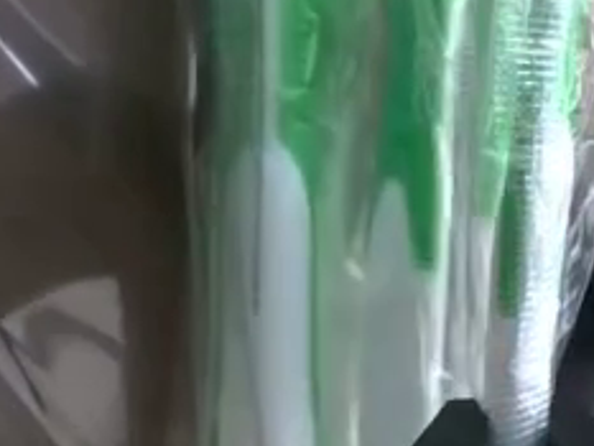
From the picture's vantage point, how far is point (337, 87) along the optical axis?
0.112m

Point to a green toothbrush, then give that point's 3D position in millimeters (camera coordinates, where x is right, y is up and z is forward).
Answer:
(518,156), at (26, 8, 97)

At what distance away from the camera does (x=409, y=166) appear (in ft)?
0.350

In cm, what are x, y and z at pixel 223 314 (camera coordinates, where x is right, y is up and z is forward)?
(-1.1, -1.5, 13.7)

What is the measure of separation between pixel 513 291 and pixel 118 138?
0.068m

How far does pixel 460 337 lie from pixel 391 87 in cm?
3.3

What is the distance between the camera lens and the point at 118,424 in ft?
0.477

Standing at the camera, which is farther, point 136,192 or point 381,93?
point 136,192

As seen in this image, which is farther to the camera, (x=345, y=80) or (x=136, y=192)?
(x=136, y=192)

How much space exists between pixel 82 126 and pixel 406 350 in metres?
0.060

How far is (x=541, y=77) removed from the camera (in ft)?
0.313

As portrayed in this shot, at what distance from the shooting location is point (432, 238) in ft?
0.345

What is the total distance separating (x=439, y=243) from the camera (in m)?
0.104

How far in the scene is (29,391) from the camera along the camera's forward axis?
0.451 ft

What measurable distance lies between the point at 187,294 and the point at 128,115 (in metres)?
0.031

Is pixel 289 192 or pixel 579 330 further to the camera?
pixel 579 330

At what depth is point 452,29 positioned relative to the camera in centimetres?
10.0

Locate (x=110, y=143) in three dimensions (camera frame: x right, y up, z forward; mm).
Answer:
(-27, 12, 135)
